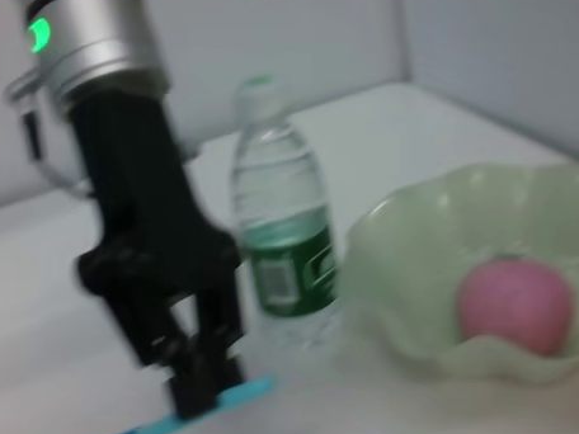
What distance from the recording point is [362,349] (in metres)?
0.51

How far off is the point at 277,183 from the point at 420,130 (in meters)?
0.37

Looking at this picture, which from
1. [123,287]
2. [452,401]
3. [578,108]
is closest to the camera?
[123,287]

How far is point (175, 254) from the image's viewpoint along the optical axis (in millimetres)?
356

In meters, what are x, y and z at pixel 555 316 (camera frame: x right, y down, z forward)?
(0.149, 0.056, 0.437)

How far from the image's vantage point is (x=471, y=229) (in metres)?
0.56

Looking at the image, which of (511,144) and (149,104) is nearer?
(149,104)

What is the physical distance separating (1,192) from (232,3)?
326 mm

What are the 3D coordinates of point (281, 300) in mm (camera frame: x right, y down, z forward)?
(-5, 54, 497)

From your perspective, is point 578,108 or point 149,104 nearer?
point 149,104

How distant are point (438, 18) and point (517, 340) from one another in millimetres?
479

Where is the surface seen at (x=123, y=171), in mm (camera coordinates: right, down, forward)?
(-77, -21, 355)

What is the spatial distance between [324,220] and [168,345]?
0.511ft

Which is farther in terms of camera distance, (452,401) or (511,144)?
(511,144)

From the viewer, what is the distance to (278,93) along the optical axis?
453 mm

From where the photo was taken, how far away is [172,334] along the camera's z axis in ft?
1.21

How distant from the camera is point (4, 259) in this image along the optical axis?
2.365ft

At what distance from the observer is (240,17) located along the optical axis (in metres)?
0.86

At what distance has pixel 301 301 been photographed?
1.628ft

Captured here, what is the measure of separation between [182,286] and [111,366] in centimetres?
21.5

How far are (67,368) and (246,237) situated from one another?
0.17 meters

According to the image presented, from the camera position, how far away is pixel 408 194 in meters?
0.56

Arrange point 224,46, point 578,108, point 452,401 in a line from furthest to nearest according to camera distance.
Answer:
point 224,46 → point 578,108 → point 452,401
